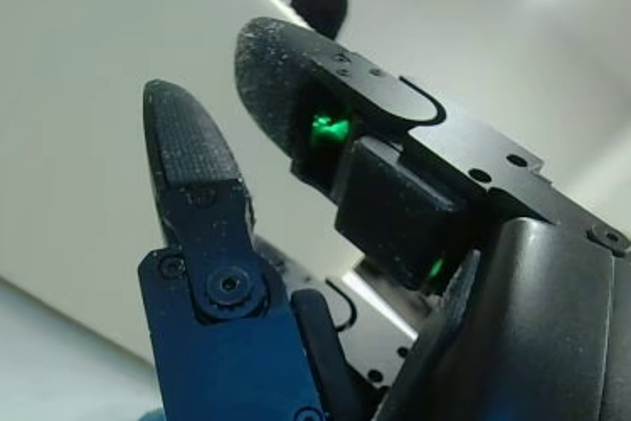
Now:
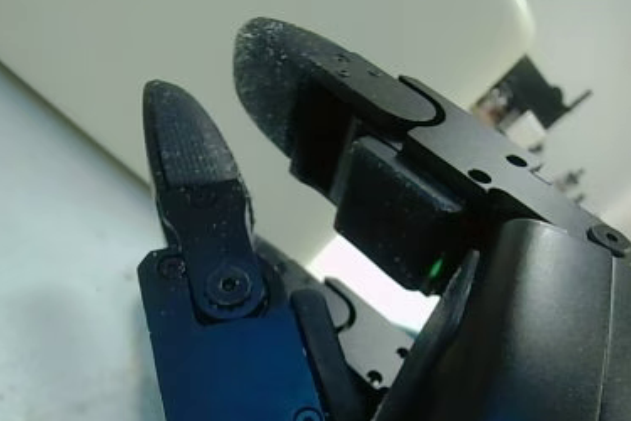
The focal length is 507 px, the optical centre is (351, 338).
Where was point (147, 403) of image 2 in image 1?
out of view
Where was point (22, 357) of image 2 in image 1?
out of view
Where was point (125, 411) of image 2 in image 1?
out of view
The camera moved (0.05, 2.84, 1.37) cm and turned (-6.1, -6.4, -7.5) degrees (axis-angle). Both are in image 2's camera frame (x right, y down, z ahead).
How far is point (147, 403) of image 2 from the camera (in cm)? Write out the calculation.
Match in image 1: out of view, so can't triangulate
Depth by eye ≈ 18.3 cm
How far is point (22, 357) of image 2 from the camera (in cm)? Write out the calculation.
Match in image 1: out of view, so can't triangulate
Depth by eye ≈ 16.0 cm
